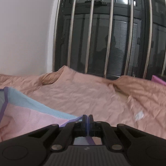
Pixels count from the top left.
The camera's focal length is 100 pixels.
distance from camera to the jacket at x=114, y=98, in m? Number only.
0.460
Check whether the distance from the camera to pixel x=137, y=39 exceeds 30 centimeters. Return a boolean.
True
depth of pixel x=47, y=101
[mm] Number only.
399
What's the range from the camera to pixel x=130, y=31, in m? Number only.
0.528
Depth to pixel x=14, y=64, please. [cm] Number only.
54.5
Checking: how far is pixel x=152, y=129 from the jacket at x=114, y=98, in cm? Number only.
23.5
